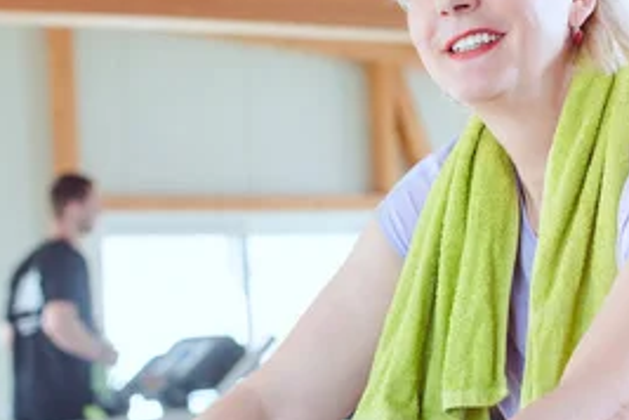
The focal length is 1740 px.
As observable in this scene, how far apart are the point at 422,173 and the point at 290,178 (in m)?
9.13

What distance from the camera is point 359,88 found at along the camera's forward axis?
11131mm

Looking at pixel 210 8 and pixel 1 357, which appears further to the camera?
pixel 1 357

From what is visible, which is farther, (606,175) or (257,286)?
(257,286)

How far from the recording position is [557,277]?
4.41 feet

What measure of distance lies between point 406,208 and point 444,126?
9.98 meters

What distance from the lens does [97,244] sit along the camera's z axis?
32.5 feet

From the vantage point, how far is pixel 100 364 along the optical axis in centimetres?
604

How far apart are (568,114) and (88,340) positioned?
14.7 ft

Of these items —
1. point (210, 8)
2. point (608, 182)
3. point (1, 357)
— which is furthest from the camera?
point (1, 357)

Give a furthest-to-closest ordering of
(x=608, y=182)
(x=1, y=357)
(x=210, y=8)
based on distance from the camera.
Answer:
1. (x=1, y=357)
2. (x=210, y=8)
3. (x=608, y=182)

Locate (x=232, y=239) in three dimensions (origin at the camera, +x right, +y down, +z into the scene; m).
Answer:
(-0.49, 0.18, 10.41)

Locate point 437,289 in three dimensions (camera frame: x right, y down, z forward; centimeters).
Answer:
(10, 7, 148)

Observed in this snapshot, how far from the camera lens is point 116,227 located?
9963 millimetres

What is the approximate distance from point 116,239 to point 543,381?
877cm

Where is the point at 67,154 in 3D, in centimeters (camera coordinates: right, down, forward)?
(-137, -30, 975)

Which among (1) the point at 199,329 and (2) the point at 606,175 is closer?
(2) the point at 606,175

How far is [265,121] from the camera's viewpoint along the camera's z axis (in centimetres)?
1064

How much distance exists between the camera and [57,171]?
32.1 ft

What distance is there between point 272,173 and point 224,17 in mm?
5052

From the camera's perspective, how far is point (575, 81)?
143 cm

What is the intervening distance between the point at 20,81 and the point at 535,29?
855 centimetres

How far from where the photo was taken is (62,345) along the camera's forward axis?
5.79m
